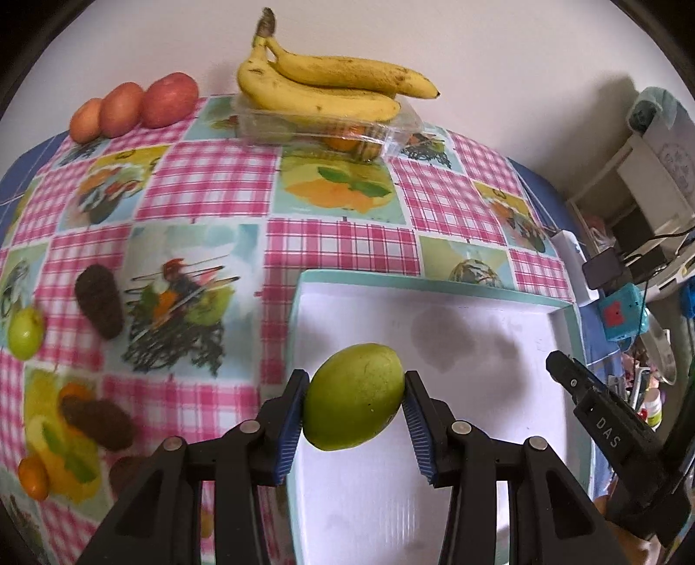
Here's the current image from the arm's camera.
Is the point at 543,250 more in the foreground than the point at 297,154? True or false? False
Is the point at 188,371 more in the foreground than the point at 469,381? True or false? True
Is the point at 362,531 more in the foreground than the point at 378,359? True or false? False
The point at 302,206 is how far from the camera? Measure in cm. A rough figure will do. 20 cm
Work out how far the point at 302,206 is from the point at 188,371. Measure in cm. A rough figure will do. 15 cm
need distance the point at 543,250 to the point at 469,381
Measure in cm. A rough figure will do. 22 cm
